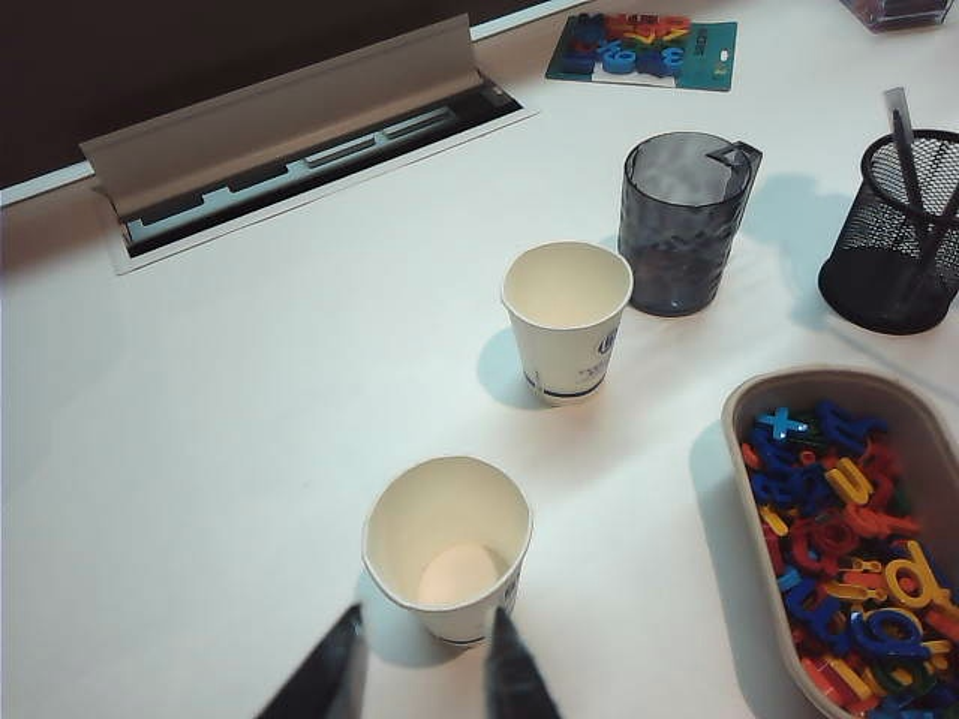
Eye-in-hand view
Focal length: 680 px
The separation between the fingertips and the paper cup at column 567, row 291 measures 34.2 centimetres.
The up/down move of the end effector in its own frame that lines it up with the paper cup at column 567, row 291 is 8.7 centimetres down.
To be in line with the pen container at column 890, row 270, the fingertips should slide 25.4 centimetres right.
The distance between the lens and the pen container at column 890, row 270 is 42.6 centimetres.
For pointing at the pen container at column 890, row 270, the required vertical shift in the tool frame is down.
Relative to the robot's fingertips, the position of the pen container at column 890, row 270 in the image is higher.
